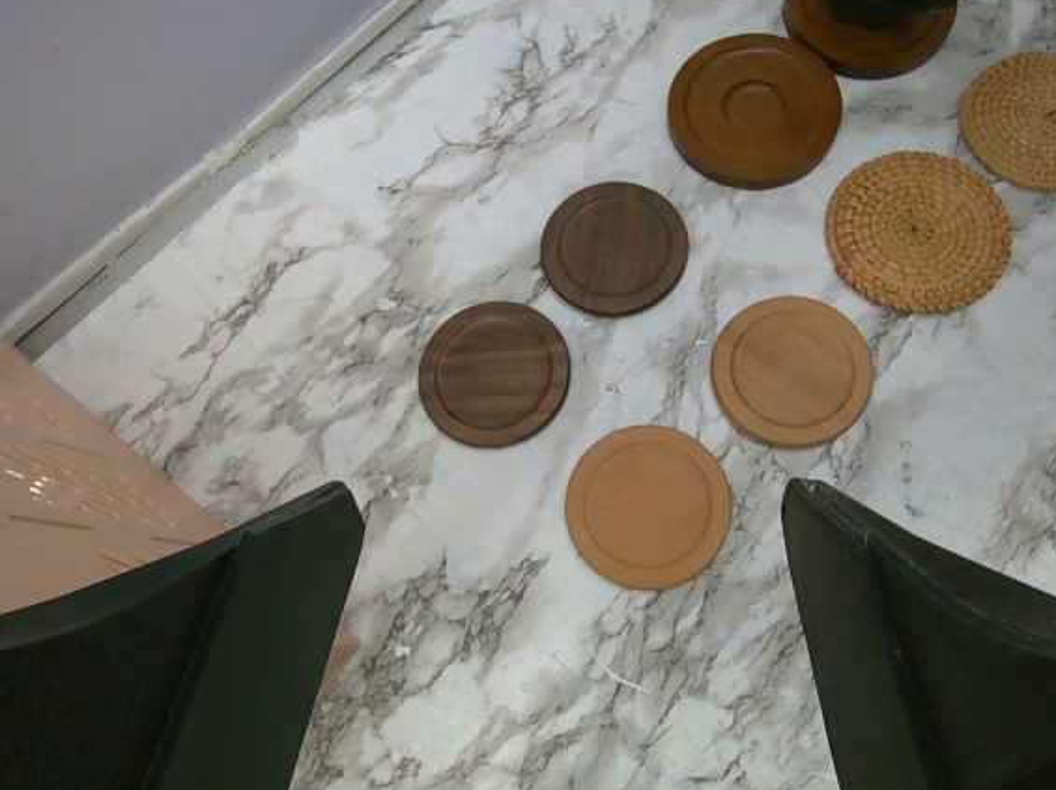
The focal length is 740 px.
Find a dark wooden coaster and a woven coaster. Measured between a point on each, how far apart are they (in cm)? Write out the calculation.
Dark wooden coaster: pixel (496, 359), depth ≈ 43.1 cm
Woven coaster: pixel (920, 238), depth ≈ 43.2 cm
Difference in the image plane ≈ 26.1 cm
Depth difference = 43.2 − 43.1 = 0.1 cm
Total distance = √(difference in the image plane² + depth difference²) = √(26.1² + 0.1²) = 26.1 cm
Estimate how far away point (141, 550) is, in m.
0.312
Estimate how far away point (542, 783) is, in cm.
37.1
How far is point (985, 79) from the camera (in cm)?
45.8
